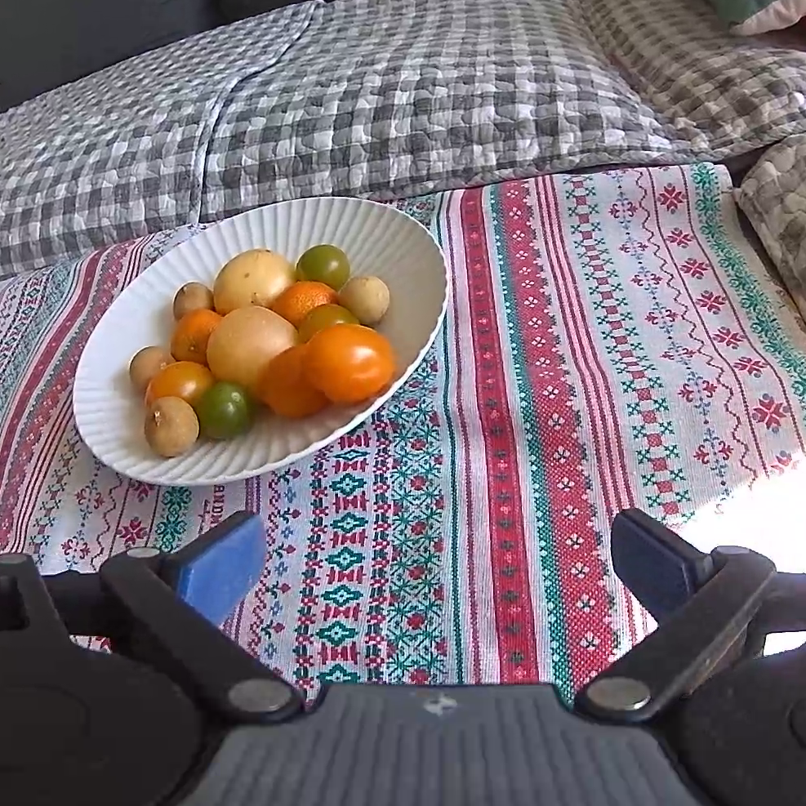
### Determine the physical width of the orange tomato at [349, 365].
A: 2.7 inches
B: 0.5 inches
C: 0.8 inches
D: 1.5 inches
D: 1.5 inches

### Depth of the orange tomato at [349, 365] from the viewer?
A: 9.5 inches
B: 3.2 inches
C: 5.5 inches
A: 9.5 inches

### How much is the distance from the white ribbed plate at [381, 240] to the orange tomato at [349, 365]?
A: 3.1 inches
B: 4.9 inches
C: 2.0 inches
B: 4.9 inches

